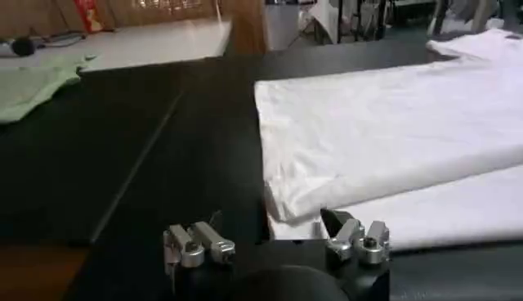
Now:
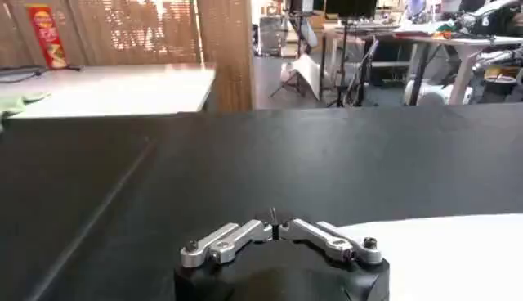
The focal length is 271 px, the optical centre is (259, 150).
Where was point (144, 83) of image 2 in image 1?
[171, 38]
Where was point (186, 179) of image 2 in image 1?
[216, 99]
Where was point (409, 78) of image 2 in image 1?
[434, 16]
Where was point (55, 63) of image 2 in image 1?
[94, 27]
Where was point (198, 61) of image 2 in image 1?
[215, 15]
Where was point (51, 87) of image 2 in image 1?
[97, 47]
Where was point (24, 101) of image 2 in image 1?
[86, 59]
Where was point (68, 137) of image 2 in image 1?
[127, 81]
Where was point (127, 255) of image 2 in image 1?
[187, 135]
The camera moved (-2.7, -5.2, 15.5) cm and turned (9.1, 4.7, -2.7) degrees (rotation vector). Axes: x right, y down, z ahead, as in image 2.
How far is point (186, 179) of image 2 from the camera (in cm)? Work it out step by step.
Same point in image 1: (216, 99)
Lens distortion: small
With the camera's turn undone = (216, 99) rotated by (-9.1, -4.7, 2.7) degrees = (195, 140)
Disparity in y = 140 - 179 = -39 px
Pixels from centre = 140 - 150 = -10 px
Depth = (focal length · move down - pixels from centre · move ahead) / disparity = (271 · (-5.2) - (-10) · 15.5) / (-39) = (-1409.2 - (-155)) / (-39) = -1254.2 / (-39) = 32.2 cm
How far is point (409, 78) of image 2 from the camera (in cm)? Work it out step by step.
Same point in image 1: (434, 16)
Lens distortion: small
With the camera's turn undone = (434, 16) rotated by (-9.1, -4.7, 2.7) degrees = (400, 78)
Disparity in x = 400 - 409 = -9 px, too small to triangulate
Depth by eye ≈ 357.7 cm
